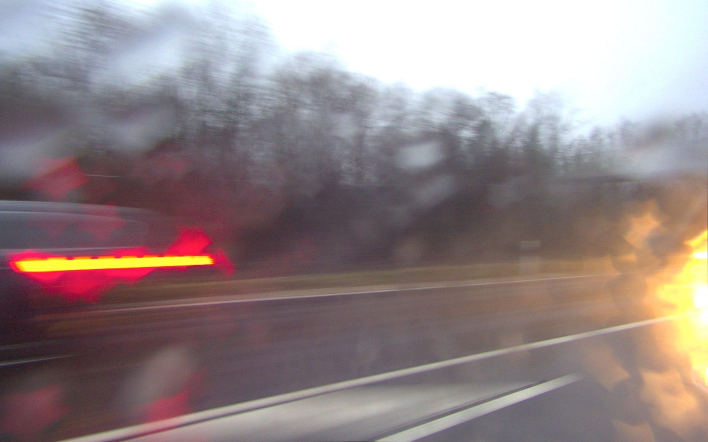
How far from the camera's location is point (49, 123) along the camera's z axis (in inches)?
503

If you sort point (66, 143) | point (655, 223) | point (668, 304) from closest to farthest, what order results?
point (668, 304) → point (66, 143) → point (655, 223)

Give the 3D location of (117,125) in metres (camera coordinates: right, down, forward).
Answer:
(-7.76, -3.09, 11.79)

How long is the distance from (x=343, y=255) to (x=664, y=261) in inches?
578

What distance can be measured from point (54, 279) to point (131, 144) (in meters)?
9.60

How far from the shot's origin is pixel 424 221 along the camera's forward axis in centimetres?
2021

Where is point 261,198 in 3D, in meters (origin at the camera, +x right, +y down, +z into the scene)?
(-3.48, -0.89, 13.23)

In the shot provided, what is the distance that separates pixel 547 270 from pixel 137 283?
12.1 meters

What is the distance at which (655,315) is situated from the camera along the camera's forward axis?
6072mm

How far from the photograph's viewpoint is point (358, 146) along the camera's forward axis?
16295 mm

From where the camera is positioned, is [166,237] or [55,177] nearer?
[166,237]

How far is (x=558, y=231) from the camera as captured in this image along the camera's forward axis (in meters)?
20.8

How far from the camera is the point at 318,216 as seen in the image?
14.3 meters

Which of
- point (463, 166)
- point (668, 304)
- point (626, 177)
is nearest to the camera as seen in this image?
point (668, 304)

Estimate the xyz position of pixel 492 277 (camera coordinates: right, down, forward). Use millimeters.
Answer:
(3905, 1488, 10454)

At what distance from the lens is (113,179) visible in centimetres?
1180

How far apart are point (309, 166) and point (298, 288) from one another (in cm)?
800

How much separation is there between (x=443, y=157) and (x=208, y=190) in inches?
426

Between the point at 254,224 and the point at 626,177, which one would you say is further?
the point at 626,177

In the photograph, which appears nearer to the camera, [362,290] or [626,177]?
[362,290]

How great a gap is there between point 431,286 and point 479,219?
13.8 m

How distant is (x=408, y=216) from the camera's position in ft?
61.7

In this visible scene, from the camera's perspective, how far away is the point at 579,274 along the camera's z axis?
1142 cm
